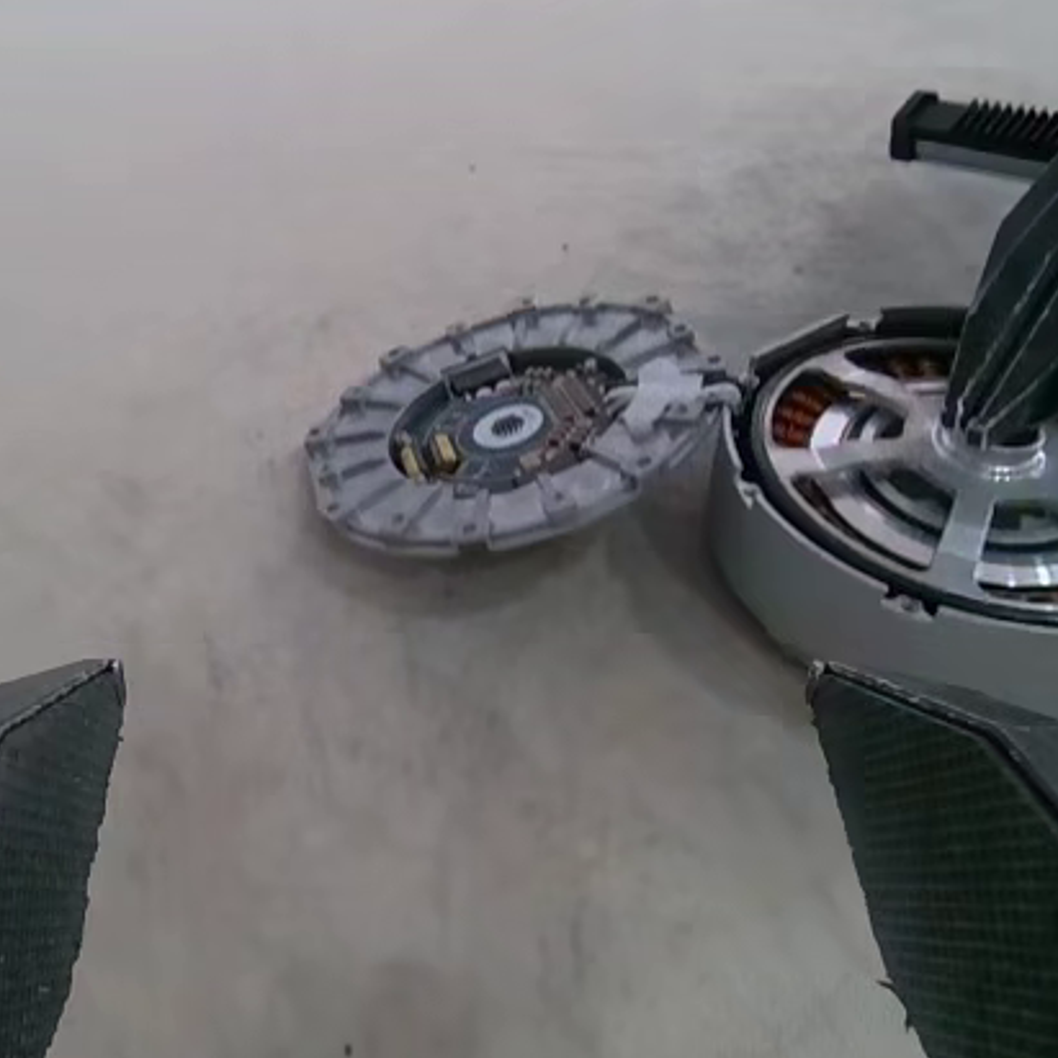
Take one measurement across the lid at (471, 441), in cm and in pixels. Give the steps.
True size ≈ 8.8 cm
Edge pixels: (315, 490), (718, 364)
Size in the image = √((718 - 315)² + (490 - 364)²) = 422 px
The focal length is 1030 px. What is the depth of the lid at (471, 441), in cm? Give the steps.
Depth = focal length · true size / size in the image = 1030 · 8.8 / 422 = 21.5 cm
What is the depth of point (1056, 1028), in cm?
6.7
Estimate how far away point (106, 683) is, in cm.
10.0
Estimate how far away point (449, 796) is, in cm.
18.4
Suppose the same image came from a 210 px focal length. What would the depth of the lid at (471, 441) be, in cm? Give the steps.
Depth = focal length · true size / size in the image = 210 · 8.8 / 422 = 4.4 cm
